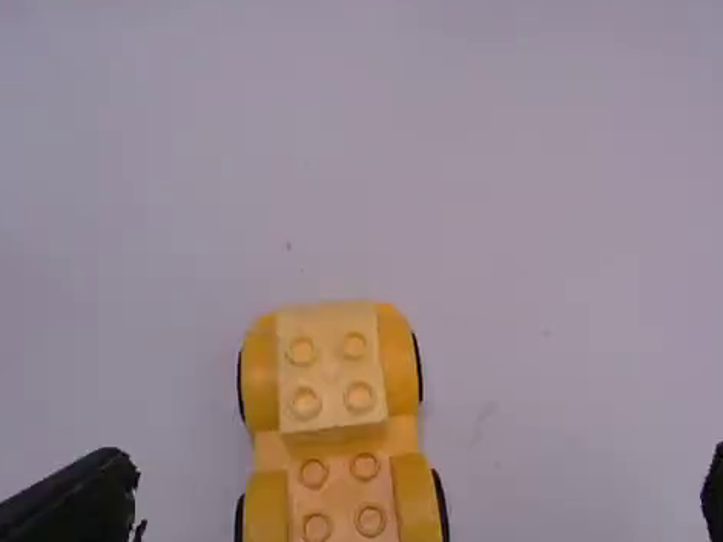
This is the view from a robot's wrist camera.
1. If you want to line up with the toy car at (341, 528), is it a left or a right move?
left
